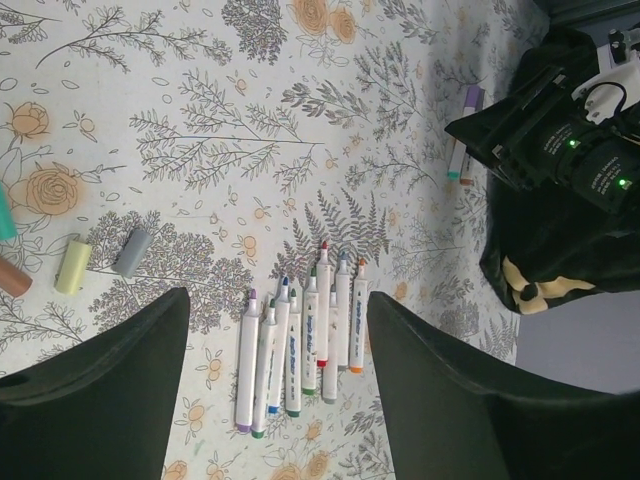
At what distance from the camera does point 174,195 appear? 283 millimeters or so.
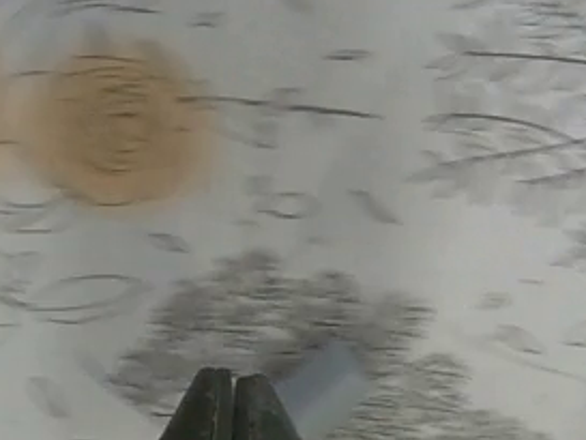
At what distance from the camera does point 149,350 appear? 168 millimeters or so.
